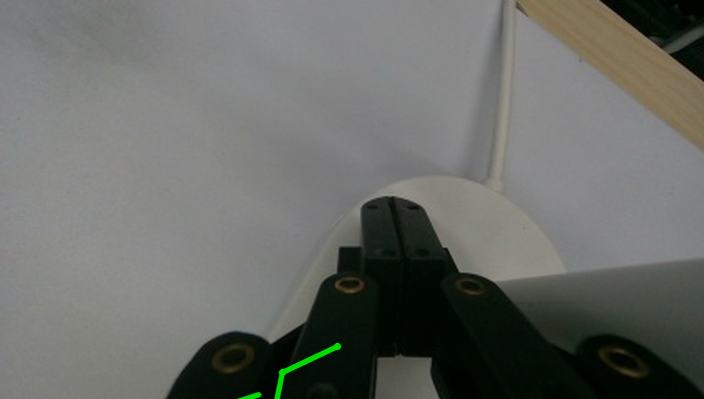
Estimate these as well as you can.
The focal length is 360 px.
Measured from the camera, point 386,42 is 18.0 centimeters away.
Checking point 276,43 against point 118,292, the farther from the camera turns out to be point 276,43.
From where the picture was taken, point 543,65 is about 20.3 centimeters away.
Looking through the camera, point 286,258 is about 13.8 centimeters away.
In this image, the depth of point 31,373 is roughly 11.0 centimeters.
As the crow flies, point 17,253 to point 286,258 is 8.7 centimeters.
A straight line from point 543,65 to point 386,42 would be 9.5 centimeters long.
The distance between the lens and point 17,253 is 11.7 centimeters.
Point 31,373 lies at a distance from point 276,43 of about 14.9 centimeters.
